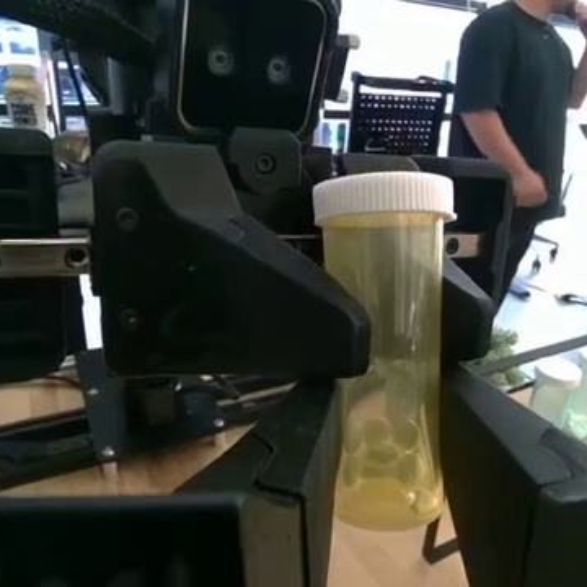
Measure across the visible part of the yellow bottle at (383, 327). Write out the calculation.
Actual size ≈ 6.6 cm
Endpoints: (383, 173), (383, 529)
Size in pixels = 529 - 173 = 356 px
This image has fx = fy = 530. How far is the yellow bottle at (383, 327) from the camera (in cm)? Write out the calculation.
Depth = focal length · actual size / size in pixels = 530 · 6.6 / 356 = 9.8 cm
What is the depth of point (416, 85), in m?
2.243
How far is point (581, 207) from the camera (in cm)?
439.5
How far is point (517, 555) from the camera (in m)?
0.066
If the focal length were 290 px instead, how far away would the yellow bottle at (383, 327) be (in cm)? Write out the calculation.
Depth = focal length · actual size / size in pixels = 290 · 6.6 / 356 = 5.4 cm
